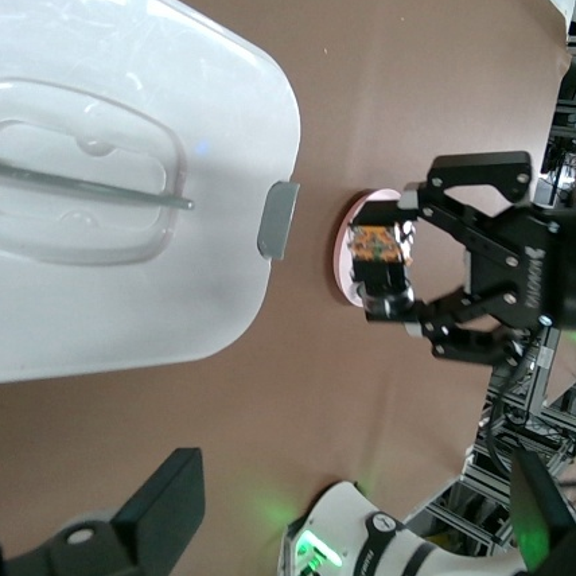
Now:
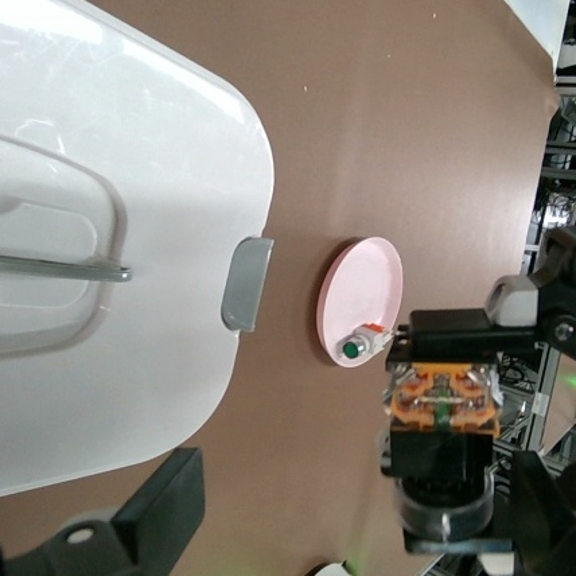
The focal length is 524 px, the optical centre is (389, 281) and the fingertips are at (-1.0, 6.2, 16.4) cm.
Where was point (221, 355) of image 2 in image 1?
[257, 277]
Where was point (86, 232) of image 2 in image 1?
[158, 172]
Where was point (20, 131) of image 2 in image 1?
[115, 93]
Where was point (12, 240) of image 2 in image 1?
[108, 176]
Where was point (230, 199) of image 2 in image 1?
[265, 149]
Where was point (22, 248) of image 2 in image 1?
[114, 183]
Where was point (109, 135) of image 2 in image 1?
[175, 95]
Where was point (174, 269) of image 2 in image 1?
[221, 204]
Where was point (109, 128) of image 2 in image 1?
[175, 90]
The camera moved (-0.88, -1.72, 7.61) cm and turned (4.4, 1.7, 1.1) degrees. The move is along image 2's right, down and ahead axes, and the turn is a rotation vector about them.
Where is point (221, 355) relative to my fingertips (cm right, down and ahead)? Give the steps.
In image 1: (257, 277)
Lens distortion: small
Corrected for the turn = (257, 277) rotated by (-4.4, -1.7, -1.1) degrees = (240, 320)
Parallax in y = 320 - 355 = -35 px
Pixels from centre = 320 - 281 = 39 px
Depth = (focal length * move down - pixels from centre * move ahead) / parallax = (524 * (-1.72) - 39 * 7.61) / (-35) = (-901.28 - 296.79) / (-35) = -1198.07 / (-35) = 34.2 cm
Right of the camera = (x - centre x) * depth / focal length = (221 - 389) * 34.2 / 524 = -11.0 cm
Down from the camera = (y - centre y) * depth / focal length = (355 - 281) * 34.2 / 524 = 4.8 cm
Offset = (right, down, depth) - fingertips = (-11.0, 4.8, 34.2) - (-1.0, 6.2, 16.4) = (-10.0, -1.4, 17.8) cm
Would closing now pinch that exact spot? no
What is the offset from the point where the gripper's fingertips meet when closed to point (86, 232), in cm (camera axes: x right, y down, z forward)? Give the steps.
In image 1: (158, 172)
Lens distortion: small
Corrected for the turn = (158, 172) rotated by (-4.4, -1.7, -1.1) degrees = (141, 217)
Parallax in x = 141 - 86 = 55 px
Pixels from centre = 141 - 389 = -248 px
Depth = (focal length * move right - pixels from centre * move ahead) / parallax = (524 * (-0.88) - (-248) * 7.61) / 55 = (-461.12 - (-1887.28)) / 55 = 1426.16 / 55 = 25.9 cm
Right of the camera ≈ -15.1 cm
Down from the camera ≈ -2.5 cm
Offset = (right, down, depth) - fingertips = (-15.1, -2.5, 25.9) - (-1.0, 6.2, 16.4) = (-14.1, -8.7, 9.5) cm
Would closing now pinch that exact spot? no
